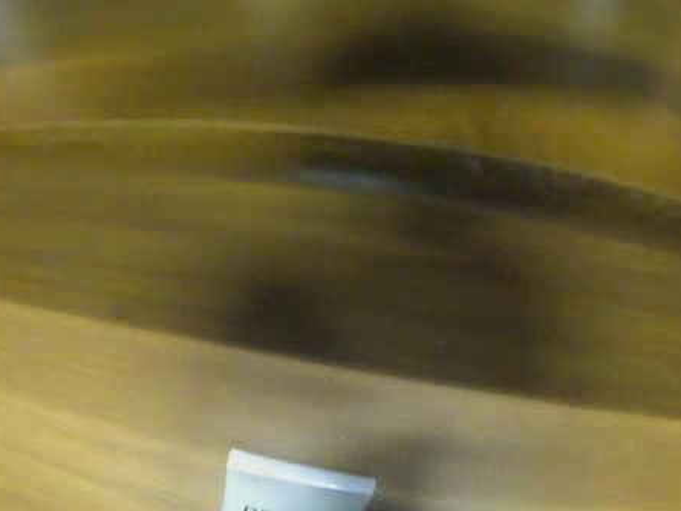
Q: In this image, is pixel x=577, y=459 over 10 inches away from the camera? Return JSON.
A: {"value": false}
Q: Is the separation between pixel x=652, y=442 and the camera under 13 inches? Return JSON.
A: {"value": true}
Q: depth of pixel x=413, y=263
I need it in inches. Return JSON.
A: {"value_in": 7.7}
Q: In terms of depth, which comes first from the camera: pixel x=256, y=433 or pixel x=566, y=247? Return JSON.
A: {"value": "pixel x=256, y=433"}
